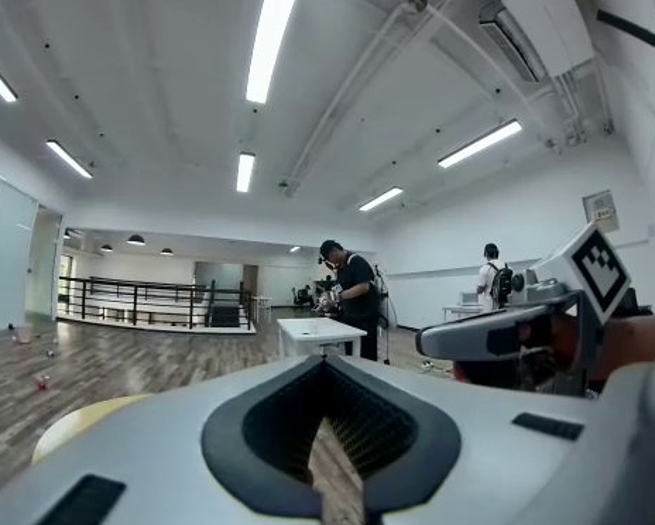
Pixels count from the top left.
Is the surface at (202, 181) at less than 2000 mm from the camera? No
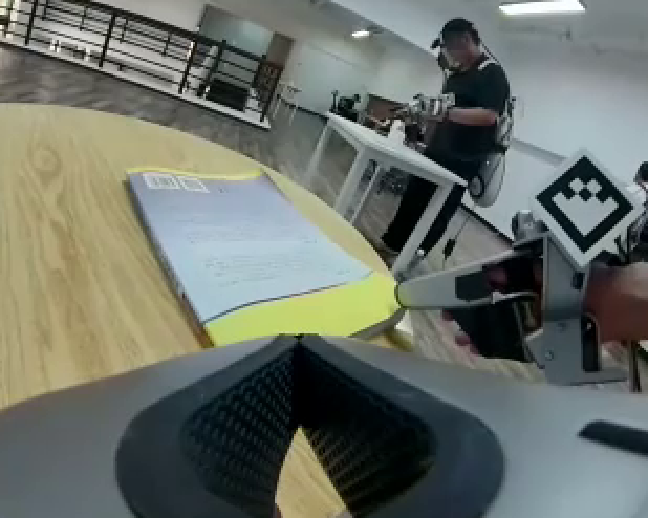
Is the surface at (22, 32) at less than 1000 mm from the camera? No
